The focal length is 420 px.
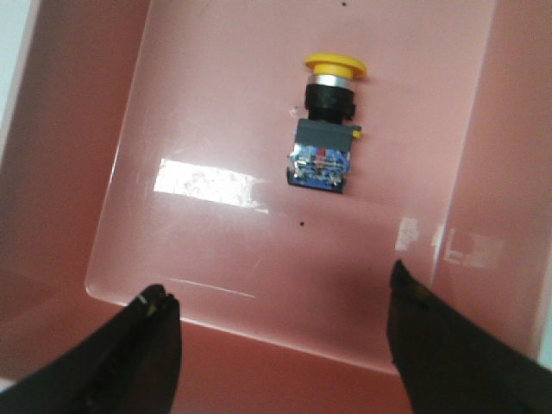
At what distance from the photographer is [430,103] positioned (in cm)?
27.5

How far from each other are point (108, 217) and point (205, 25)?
0.138 m

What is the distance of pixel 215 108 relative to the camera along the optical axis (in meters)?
0.275

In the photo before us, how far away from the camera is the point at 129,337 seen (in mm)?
86

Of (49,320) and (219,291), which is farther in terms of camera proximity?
(219,291)

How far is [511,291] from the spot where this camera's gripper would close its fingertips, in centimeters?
13.2

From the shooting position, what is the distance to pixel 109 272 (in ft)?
0.892

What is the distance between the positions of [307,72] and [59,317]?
0.680 feet

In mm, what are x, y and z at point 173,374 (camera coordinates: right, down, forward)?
(-26, 46, 110)

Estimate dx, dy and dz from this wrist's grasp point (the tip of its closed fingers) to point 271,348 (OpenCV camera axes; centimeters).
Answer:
(-0.4, 6.3, 15.2)

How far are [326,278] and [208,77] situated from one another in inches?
5.93

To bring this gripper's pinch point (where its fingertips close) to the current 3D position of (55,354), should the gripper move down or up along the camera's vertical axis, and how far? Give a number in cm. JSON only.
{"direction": "down", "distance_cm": 4.4}

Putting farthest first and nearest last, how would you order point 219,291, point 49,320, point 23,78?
point 219,291
point 49,320
point 23,78

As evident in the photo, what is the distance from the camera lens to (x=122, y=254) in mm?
272

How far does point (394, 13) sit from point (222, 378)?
24.3 centimetres

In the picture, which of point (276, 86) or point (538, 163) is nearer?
point (538, 163)

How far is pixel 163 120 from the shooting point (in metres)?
0.275

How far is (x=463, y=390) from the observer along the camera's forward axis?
73 mm

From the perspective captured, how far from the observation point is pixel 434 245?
0.276 metres

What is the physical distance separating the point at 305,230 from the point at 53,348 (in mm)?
154

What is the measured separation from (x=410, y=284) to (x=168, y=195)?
19.7cm

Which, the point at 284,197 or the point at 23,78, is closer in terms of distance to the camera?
the point at 23,78

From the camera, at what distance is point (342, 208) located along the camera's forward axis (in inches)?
10.84

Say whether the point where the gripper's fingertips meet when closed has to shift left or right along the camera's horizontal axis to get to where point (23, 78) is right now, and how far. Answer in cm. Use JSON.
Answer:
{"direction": "left", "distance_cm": 10.9}

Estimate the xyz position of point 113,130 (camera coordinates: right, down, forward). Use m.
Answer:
(-0.100, -0.041, 0.267)

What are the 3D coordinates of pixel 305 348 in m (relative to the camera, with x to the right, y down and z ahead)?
(0.021, 0.097, 0.273)

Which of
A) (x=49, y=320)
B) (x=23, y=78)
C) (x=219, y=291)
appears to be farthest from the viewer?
(x=219, y=291)
